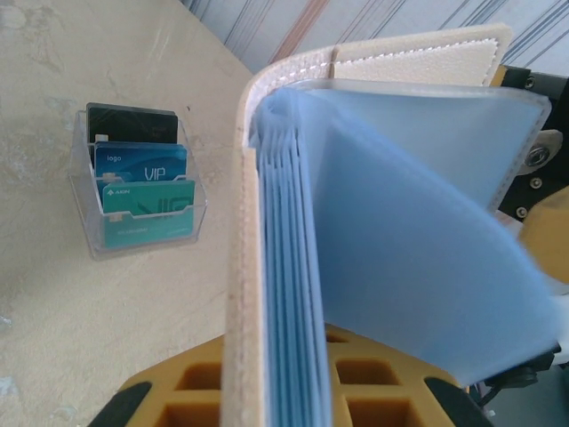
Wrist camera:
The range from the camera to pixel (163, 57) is 52.9cm.
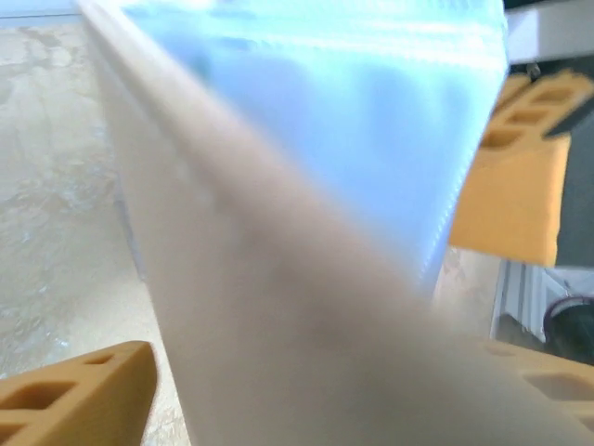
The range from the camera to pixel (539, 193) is 8.9cm.
